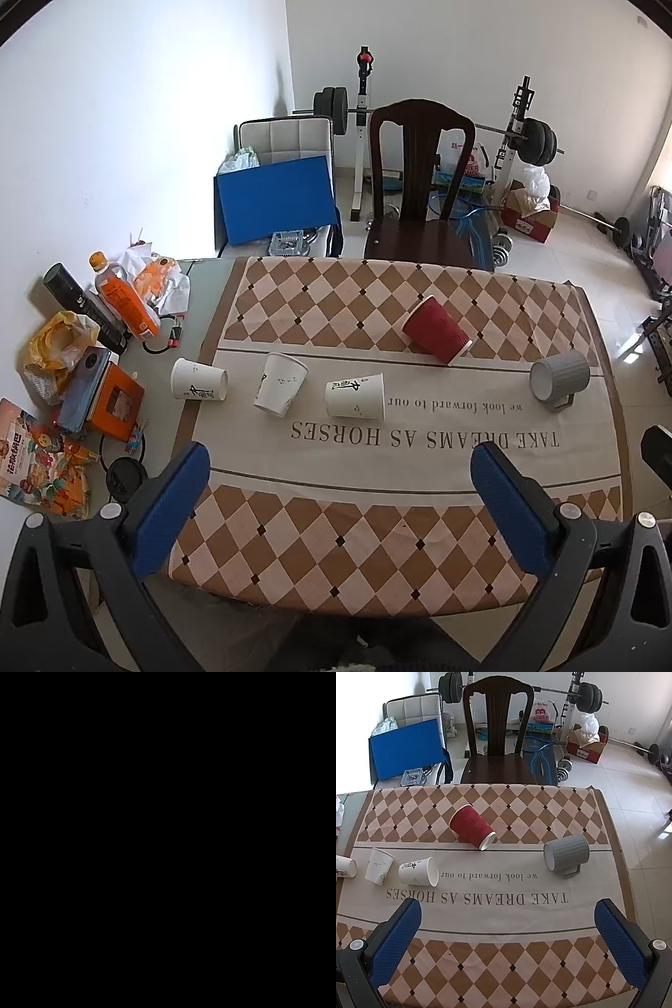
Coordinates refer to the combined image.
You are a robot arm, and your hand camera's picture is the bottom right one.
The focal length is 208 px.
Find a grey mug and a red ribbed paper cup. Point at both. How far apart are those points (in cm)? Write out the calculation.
Grey mug: pixel (566, 855), depth ≈ 50.1 cm
Red ribbed paper cup: pixel (471, 829), depth ≈ 53.7 cm
Offset across the image ≈ 24.7 cm
Depth offset = 53.7 - 50.1 = 3.6 cm
Straight-line distance = √(offset across the image² + depth offset²) = √(24.7² + 3.6²) = 25.0 cm
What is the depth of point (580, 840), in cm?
51.4
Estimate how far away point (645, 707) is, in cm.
180.1
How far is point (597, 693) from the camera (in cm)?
142.3
